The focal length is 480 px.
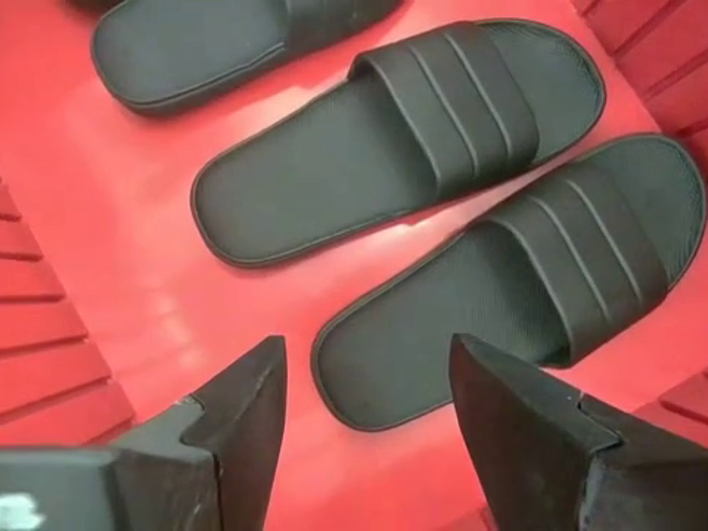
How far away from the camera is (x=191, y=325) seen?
31.5cm

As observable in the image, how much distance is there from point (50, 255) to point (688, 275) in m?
0.42

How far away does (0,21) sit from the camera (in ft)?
1.07

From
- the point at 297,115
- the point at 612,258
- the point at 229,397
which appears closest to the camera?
the point at 229,397

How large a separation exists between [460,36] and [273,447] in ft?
0.85

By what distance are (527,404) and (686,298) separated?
302 millimetres

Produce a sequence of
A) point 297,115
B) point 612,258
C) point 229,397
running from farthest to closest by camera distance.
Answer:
point 297,115
point 612,258
point 229,397

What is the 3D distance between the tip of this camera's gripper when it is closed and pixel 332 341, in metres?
0.19

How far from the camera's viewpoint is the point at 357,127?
11.66 inches

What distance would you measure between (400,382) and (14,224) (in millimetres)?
272

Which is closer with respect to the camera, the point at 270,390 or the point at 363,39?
the point at 270,390

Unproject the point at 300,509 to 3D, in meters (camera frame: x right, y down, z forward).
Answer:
(-0.035, 0.158, 0.305)

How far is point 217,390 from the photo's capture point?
7.5 centimetres

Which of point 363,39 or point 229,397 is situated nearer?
point 229,397

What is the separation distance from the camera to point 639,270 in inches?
10.42

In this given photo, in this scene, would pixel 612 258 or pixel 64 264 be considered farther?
pixel 64 264

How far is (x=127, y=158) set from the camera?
323mm

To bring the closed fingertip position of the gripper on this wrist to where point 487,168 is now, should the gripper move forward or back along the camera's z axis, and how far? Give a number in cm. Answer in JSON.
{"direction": "forward", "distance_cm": 16.1}

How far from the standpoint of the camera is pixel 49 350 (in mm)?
264

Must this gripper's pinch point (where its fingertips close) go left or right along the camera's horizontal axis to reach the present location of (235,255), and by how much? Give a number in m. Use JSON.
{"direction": "left", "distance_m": 0.078}

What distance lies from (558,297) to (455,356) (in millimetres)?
164

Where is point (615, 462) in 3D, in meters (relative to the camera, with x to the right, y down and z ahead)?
(0.030, 0.023, 0.057)

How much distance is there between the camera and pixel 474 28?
28.3cm

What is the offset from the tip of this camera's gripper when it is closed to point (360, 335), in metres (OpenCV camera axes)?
(0.000, 0.024, 0.182)

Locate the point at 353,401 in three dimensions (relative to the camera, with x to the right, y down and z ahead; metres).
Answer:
(-0.001, 0.082, 0.289)

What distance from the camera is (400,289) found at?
0.973ft

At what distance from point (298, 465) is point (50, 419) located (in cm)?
14.9
